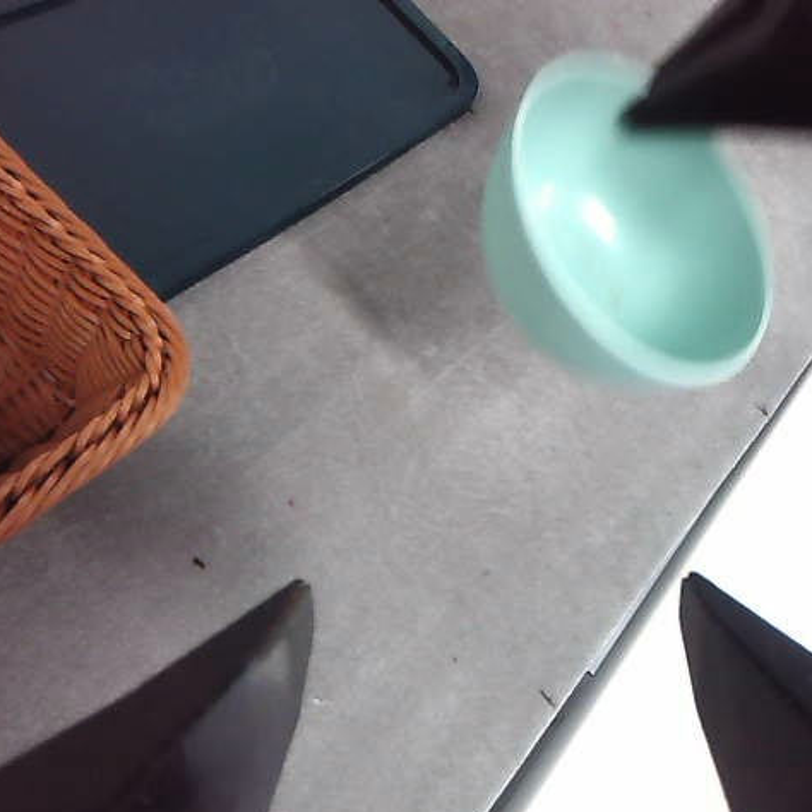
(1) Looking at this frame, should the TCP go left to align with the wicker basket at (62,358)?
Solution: yes
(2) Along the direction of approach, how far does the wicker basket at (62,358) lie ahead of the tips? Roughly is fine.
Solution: 18 cm
